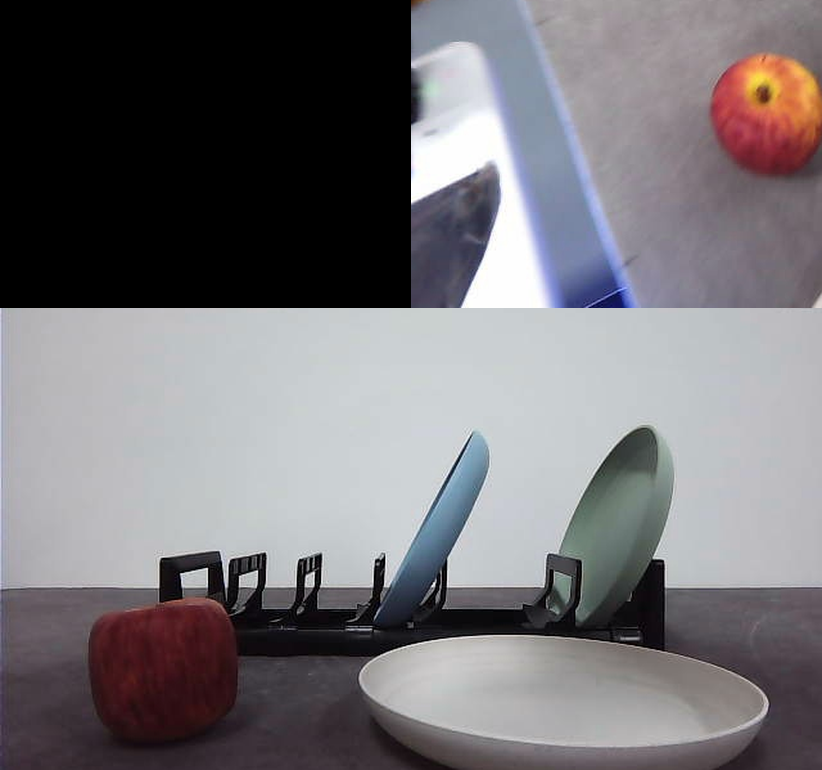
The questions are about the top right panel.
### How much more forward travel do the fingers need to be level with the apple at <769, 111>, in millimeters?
168

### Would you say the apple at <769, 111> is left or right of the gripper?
right

